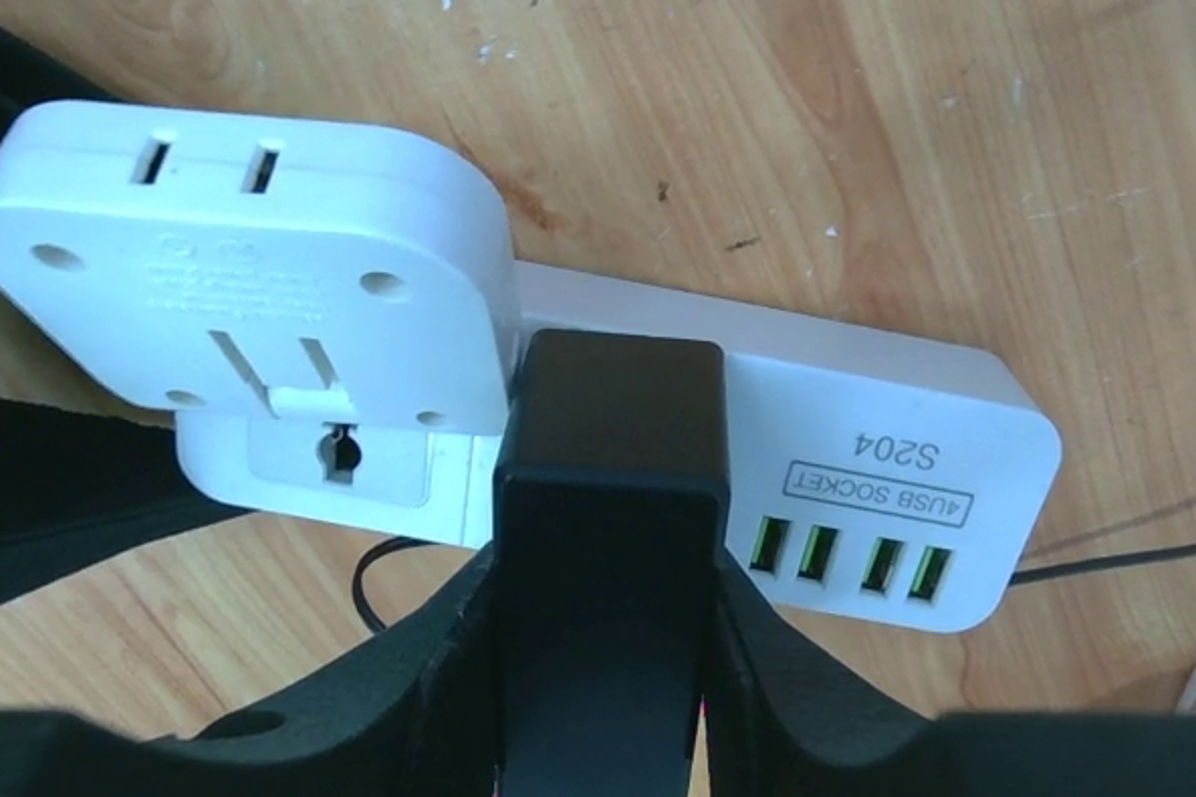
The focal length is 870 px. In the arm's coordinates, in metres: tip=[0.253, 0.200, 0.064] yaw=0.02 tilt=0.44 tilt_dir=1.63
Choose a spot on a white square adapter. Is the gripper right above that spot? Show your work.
White square adapter: pixel (263, 265)
Where the gripper would land: (609, 561)
Offset right in the picture ≈ -0.039 m
Offset up in the picture ≈ 0.057 m
Picture right, in the arm's axes = (cos(yaw), sin(yaw)) = (cos(0.02), sin(0.02)) = (1.000, 0.020)
Picture up, in the arm's axes = (-sin(yaw), cos(yaw)) = (-0.020, 1.000)
Move = offset right · picture right + offset up · picture up = -0.039 · (1.000, 0.020) + 0.057 · (-0.020, 1.000) = (-0.040, 0.056) m
Goal = tip + move = (0.253, 0.200) + (-0.040, 0.056) = (0.213, 0.256) m
Distance to move = √((-0.040)² + 0.056²) = 0.069 m
Lined up (within 0.02 m)? 0.069 ≥ 0.02, so no
